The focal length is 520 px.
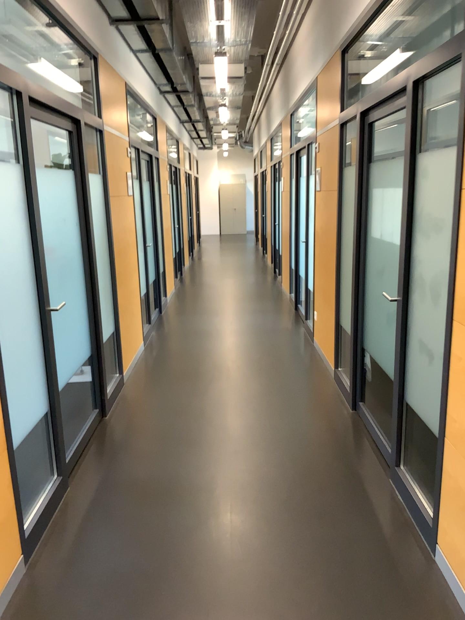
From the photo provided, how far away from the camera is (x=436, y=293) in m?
2.29

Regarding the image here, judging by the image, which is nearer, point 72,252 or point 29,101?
point 29,101

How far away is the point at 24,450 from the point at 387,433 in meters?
1.96

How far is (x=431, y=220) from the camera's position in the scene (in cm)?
227

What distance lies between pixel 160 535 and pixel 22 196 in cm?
169

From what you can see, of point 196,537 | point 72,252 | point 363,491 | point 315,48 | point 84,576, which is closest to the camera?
point 84,576

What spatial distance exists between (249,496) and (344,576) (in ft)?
2.29

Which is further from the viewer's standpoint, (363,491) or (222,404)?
(222,404)

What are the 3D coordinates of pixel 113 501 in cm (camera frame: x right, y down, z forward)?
(-62, 104, 272)

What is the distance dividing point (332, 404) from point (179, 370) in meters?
1.48

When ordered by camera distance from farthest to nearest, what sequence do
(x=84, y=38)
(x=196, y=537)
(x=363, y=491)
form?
(x=84, y=38), (x=363, y=491), (x=196, y=537)

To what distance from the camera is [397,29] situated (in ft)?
13.4

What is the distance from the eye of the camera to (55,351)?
9.05 ft

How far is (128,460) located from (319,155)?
3.01m

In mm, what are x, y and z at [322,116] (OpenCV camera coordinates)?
(798, -1646, 4559)

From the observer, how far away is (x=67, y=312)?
3076 millimetres

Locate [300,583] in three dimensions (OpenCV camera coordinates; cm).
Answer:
(28, 115, 212)

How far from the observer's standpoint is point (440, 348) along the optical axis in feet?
7.27

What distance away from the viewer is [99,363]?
12.2 ft

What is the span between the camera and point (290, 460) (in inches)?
122

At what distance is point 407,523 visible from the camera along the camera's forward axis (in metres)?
2.48

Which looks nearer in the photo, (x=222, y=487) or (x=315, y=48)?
(x=222, y=487)

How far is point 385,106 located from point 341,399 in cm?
212
